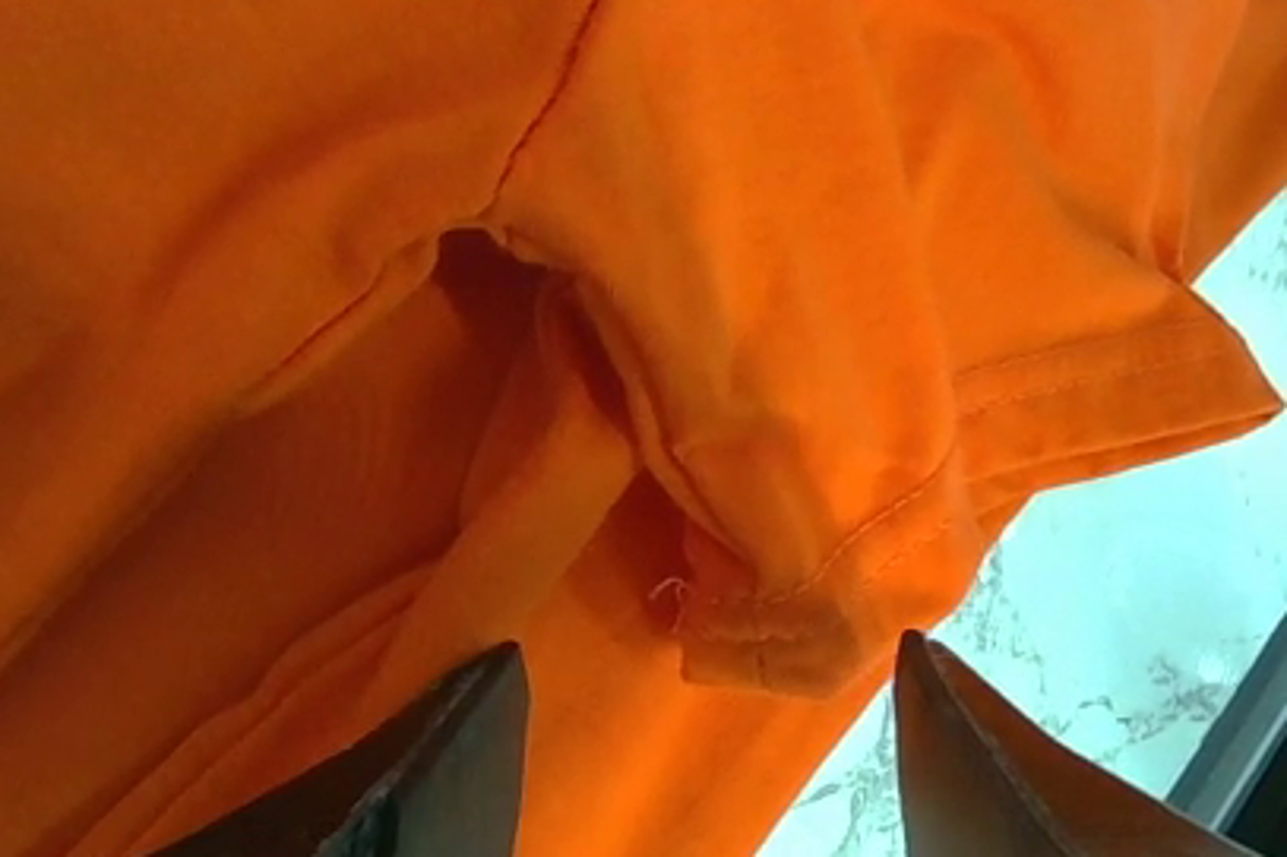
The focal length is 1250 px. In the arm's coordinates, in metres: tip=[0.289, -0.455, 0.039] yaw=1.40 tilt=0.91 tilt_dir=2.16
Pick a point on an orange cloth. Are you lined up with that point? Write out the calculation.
Orange cloth: pixel (858, 90)
Going straight down, the gripper lands at: (618, 637)
Gap right in the picture ~ 0.019 m
Gap up in the picture ~ 0.066 m
Picture right, in the arm's axes = (cos(yaw), sin(yaw)) = (cos(1.40), sin(1.40)) = (0.170, 0.985)
Picture up, in the arm's axes = (-sin(yaw), cos(yaw)) = (-0.985, 0.170)
Move = gap right * picture right + gap up * picture up = 0.019 * (0.170, 0.985) + 0.066 * (-0.985, 0.170) = (-0.062, 0.030) m
Goal = tip + move = (0.289, -0.455) + (-0.062, 0.030) = (0.227, -0.425) m
Distance to move = sqrt((-0.062)**2 + 0.030**2) = 0.069 m
Lined up (within 0.02 m)? 0.069 >= 0.02, so no
